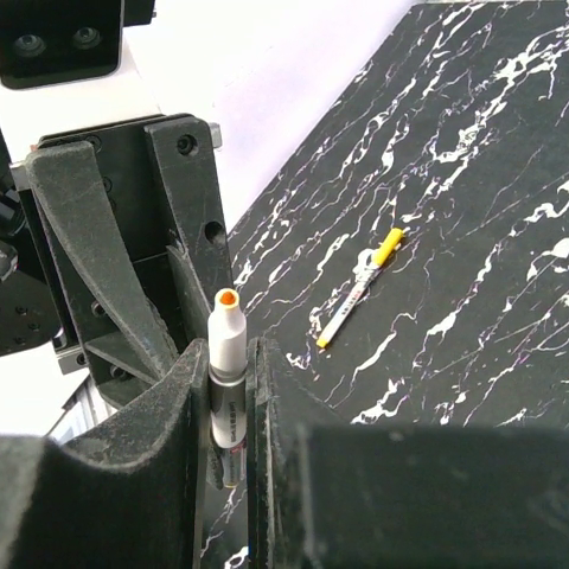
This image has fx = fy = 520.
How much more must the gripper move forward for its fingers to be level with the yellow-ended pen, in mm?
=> 258
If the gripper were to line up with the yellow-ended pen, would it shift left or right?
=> right
